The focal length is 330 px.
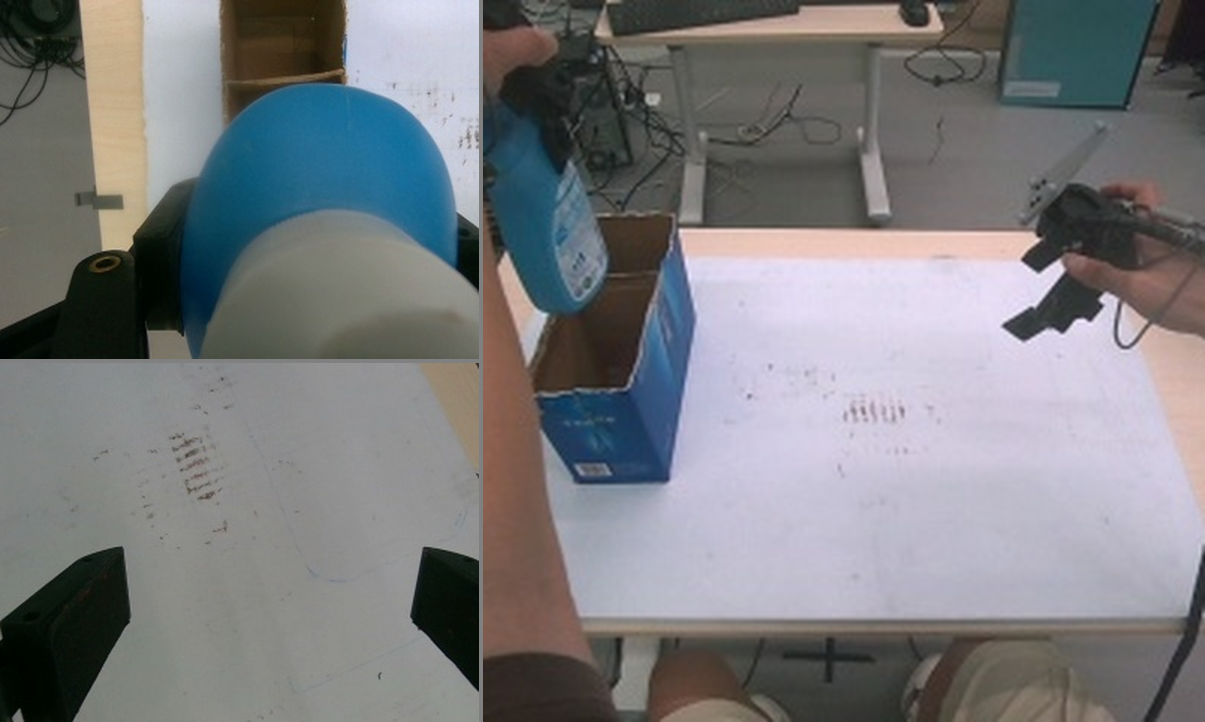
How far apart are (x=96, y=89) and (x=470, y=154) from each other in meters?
0.517

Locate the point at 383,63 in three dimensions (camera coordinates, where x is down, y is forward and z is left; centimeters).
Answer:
(-14.9, 40.4, -18.6)

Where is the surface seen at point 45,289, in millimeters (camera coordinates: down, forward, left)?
(422, 1291, 740)

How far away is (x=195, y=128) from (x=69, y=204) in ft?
3.182

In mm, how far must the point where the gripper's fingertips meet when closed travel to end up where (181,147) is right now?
358

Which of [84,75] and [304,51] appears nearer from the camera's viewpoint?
[304,51]

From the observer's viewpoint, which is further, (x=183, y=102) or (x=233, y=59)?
(x=183, y=102)

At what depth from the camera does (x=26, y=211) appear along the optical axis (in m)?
1.247

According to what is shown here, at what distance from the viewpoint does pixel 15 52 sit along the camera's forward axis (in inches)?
45.20

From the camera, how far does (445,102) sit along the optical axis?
15.87 inches

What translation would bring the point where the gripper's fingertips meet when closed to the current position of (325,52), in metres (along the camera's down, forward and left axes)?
(-0.140, 0.221, -0.073)

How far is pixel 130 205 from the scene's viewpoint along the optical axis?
0.489m

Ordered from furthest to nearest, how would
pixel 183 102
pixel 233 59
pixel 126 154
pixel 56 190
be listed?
pixel 56 190 > pixel 126 154 > pixel 183 102 > pixel 233 59

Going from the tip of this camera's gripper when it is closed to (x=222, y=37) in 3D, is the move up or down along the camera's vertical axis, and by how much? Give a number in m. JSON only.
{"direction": "up", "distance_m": 0.120}

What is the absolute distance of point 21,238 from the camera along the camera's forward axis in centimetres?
126.6

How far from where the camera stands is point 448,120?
406 millimetres

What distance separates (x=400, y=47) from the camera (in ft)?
1.307

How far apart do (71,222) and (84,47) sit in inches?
37.05

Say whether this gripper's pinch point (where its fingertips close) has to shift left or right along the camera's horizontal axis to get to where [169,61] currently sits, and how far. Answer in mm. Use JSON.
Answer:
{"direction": "left", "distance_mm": 109}

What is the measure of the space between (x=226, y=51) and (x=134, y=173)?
264 millimetres

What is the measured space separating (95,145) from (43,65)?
2.875 ft

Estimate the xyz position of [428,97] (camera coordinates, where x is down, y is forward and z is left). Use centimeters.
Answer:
(-10.6, 40.4, -24.6)

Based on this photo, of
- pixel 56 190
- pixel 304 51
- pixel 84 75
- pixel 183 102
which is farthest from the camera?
pixel 56 190

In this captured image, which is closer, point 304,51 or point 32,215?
point 304,51

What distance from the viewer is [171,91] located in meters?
0.443

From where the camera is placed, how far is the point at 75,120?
1.172 m

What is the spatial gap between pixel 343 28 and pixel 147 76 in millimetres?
281
